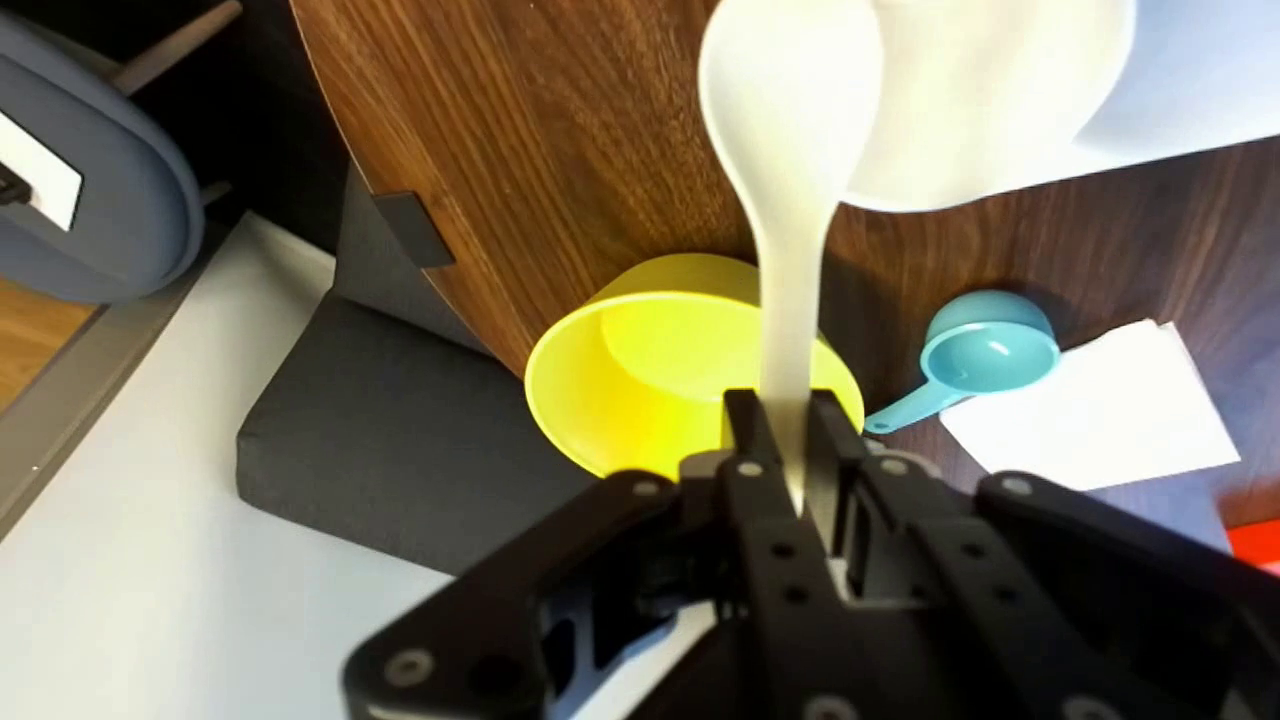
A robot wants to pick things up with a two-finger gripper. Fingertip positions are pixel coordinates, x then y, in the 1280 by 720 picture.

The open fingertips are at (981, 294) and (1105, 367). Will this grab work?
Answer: No

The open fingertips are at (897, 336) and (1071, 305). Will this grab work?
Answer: Yes

